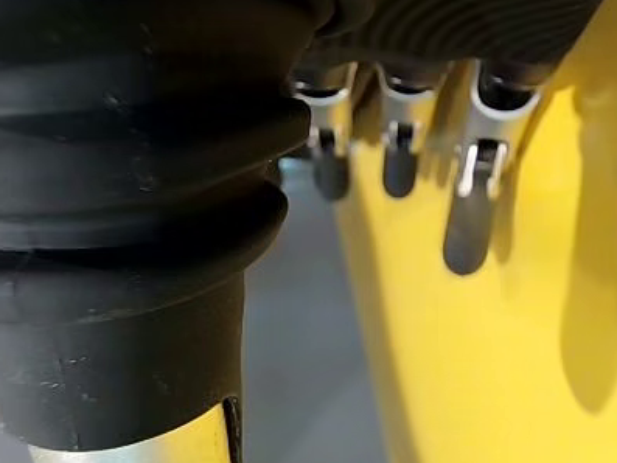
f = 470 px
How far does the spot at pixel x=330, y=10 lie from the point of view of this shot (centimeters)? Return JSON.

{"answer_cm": 7}

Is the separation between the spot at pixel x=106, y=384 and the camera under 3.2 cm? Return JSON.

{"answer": false}

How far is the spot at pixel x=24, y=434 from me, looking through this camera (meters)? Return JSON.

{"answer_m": 0.07}

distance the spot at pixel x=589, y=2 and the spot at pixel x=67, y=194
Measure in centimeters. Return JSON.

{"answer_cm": 10}

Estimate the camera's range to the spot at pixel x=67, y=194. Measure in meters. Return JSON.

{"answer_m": 0.05}

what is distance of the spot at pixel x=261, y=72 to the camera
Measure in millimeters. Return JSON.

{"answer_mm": 64}

